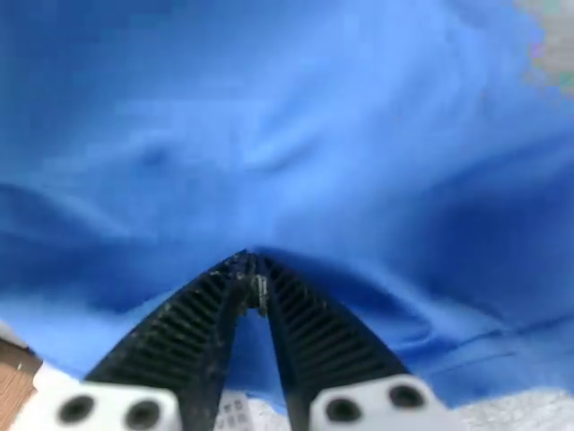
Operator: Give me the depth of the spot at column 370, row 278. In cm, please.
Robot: approximately 14.3cm
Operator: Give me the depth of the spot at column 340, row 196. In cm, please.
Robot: approximately 12.9cm
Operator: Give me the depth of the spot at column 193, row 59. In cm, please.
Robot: approximately 11.7cm
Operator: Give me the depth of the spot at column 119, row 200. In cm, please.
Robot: approximately 14.2cm
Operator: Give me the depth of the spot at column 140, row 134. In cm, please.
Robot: approximately 13.0cm
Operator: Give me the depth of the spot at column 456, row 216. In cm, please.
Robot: approximately 12.7cm
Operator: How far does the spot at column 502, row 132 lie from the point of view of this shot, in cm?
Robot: approximately 11.1cm
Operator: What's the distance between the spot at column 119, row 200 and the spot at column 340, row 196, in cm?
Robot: approximately 7.6cm
